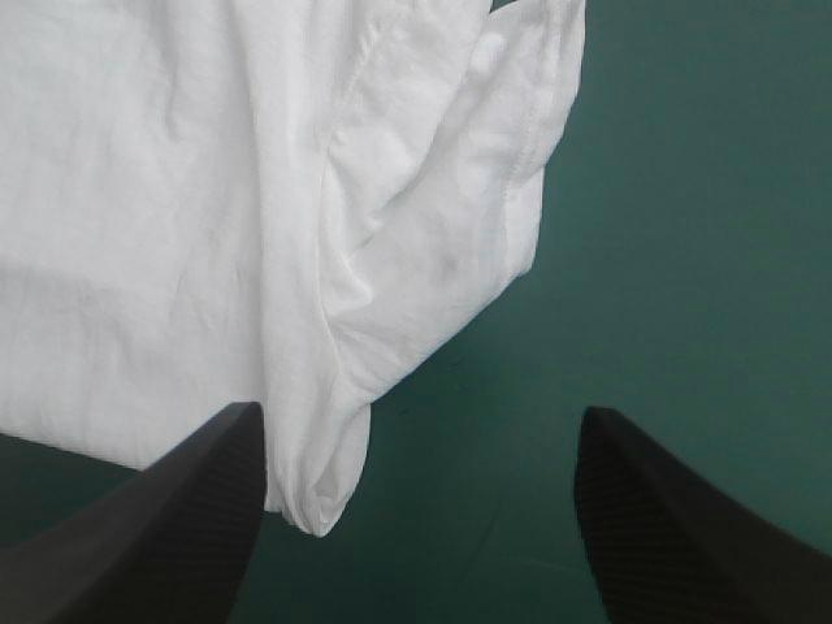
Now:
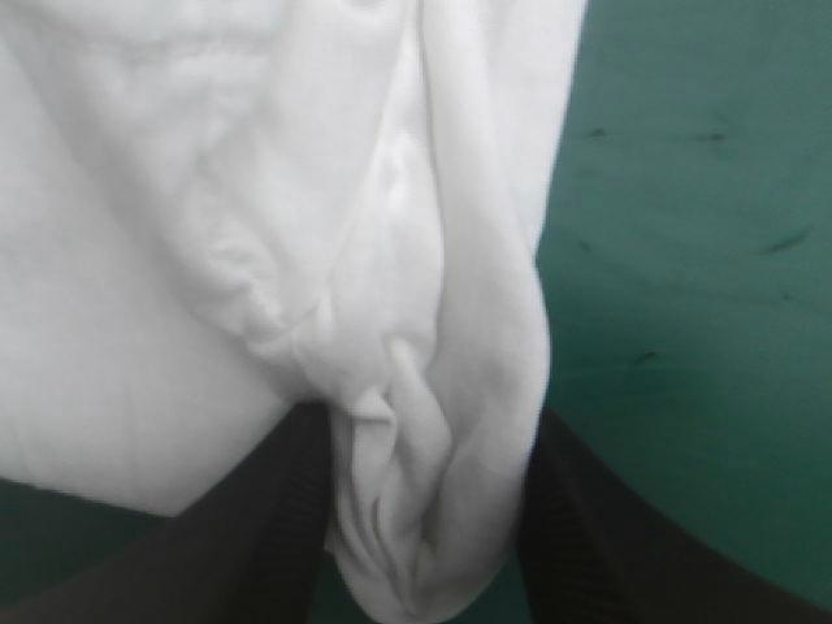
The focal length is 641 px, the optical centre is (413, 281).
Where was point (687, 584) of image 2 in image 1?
on the gripper
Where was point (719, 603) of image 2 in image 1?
on the gripper
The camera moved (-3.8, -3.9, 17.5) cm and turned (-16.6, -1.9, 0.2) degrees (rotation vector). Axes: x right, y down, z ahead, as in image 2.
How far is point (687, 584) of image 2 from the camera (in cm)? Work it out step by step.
Same point in image 1: it moves with the camera, so can't triangulate
Depth ≈ 6.7 cm
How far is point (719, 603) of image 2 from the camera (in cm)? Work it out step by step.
Same point in image 1: it moves with the camera, so can't triangulate
Depth ≈ 6.3 cm
